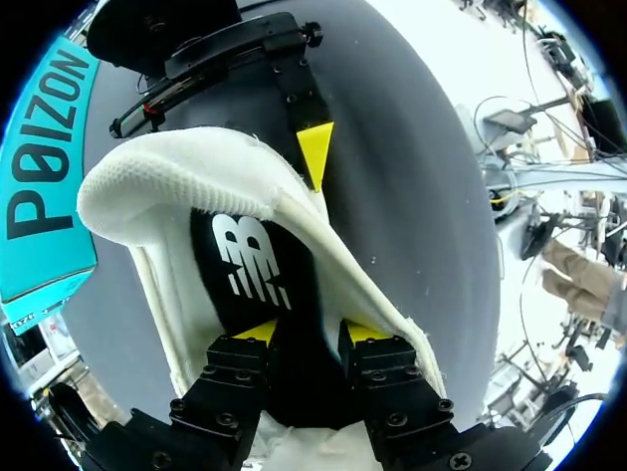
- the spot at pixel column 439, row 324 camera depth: 154 mm
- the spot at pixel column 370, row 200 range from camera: 142 mm
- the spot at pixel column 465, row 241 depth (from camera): 148 mm
